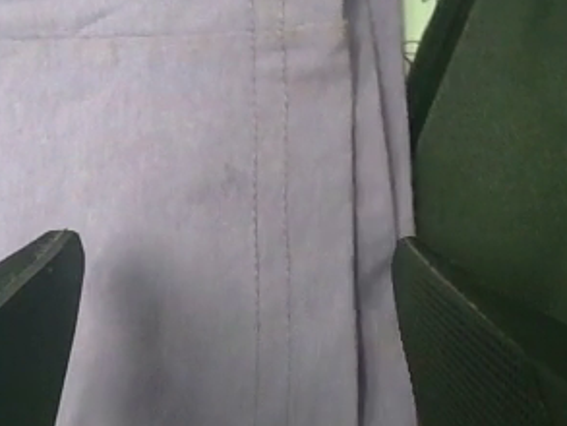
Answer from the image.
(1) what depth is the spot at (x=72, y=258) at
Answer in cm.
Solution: 14.6 centimeters
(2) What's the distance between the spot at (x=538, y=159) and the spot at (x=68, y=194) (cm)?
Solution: 9.9 centimeters
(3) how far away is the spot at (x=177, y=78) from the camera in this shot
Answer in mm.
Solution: 162 millimeters
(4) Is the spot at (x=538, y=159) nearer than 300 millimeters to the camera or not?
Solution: yep
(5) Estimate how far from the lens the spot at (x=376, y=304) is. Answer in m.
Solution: 0.155 meters
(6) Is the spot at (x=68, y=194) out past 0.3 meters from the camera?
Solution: nope
